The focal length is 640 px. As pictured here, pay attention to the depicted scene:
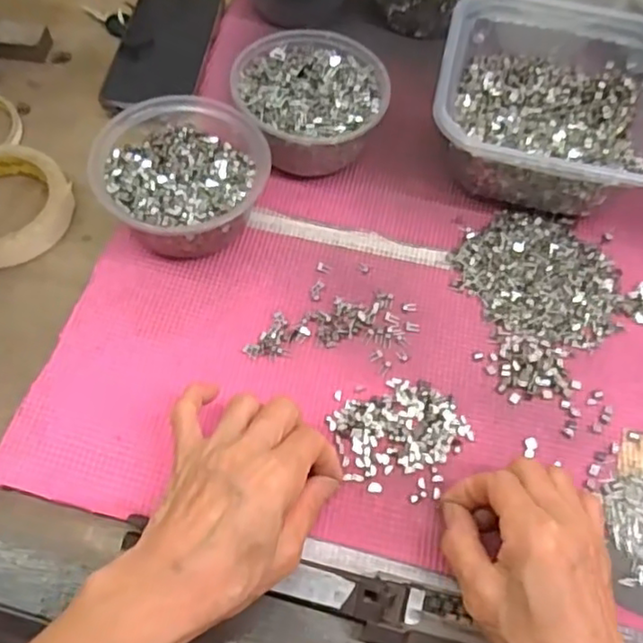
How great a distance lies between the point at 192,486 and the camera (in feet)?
1.051

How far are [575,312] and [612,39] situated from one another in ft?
0.752

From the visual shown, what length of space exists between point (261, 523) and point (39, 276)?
0.262 meters

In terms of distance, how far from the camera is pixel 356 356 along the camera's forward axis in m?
0.422

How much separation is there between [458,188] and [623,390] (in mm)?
190

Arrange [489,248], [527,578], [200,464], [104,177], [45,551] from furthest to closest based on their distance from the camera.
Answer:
[489,248]
[104,177]
[45,551]
[200,464]
[527,578]

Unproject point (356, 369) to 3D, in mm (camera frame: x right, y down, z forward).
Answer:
(23, 31, 418)

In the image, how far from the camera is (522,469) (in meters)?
0.350

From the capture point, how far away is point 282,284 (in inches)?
17.68

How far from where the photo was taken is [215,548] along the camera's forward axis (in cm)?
29.6

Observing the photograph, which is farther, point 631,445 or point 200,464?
point 631,445

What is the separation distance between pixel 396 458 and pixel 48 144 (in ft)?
1.200

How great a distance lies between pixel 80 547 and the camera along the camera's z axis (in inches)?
14.51

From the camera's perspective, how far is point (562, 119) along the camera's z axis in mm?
503

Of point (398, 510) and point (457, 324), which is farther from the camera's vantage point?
point (457, 324)

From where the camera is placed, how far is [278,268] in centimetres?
45.5

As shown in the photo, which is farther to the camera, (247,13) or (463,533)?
(247,13)

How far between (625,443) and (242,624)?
0.256 metres

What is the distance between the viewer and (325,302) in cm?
44.2

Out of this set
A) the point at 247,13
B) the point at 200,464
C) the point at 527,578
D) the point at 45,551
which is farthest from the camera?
the point at 247,13

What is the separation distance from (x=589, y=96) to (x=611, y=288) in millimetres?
172

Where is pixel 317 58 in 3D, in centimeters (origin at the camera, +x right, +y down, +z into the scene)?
(-0.3, -20.2, 49.2)

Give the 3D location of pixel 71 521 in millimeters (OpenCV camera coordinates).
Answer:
(-146, 117, 374)
